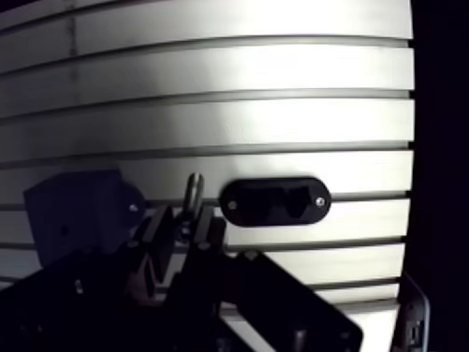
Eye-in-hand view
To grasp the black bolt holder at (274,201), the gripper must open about 1.7 inches.
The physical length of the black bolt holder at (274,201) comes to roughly 4.1 inches.
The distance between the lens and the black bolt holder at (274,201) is 12.5 inches.
